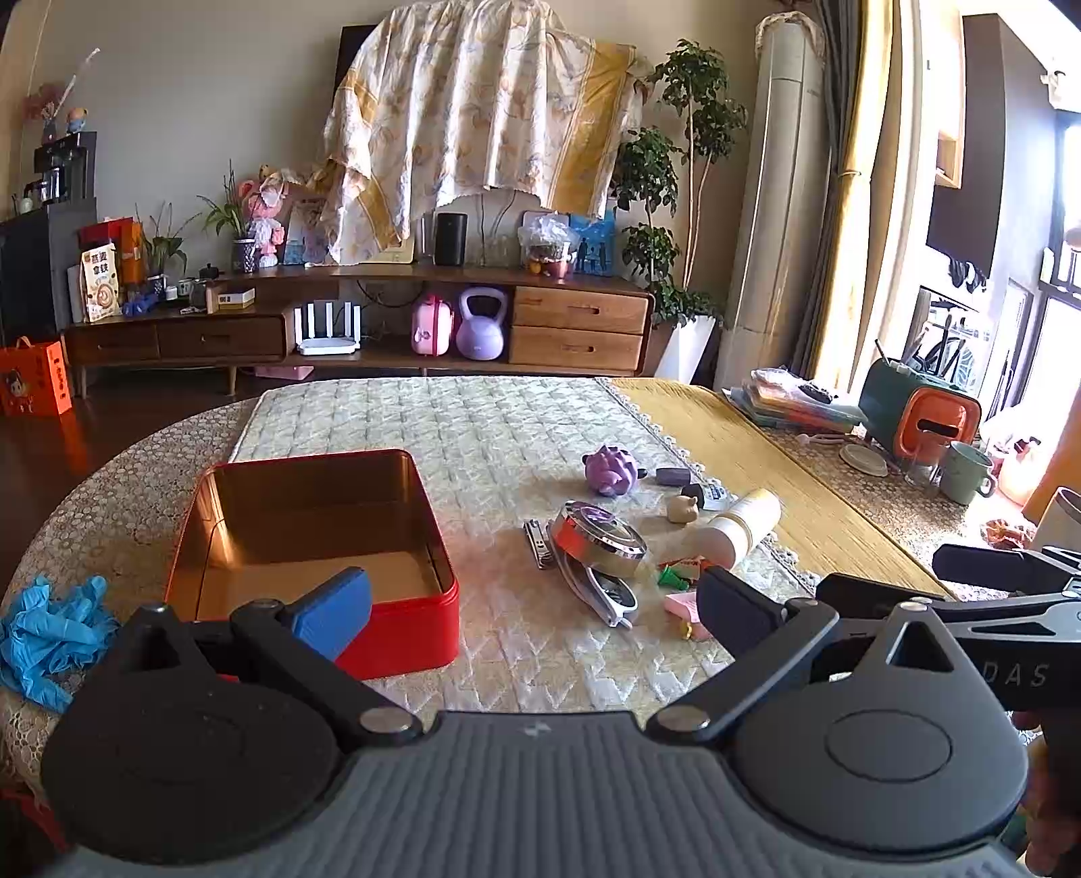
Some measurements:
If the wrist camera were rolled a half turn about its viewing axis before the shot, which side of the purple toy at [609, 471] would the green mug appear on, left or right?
left
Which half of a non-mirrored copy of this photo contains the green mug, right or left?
right
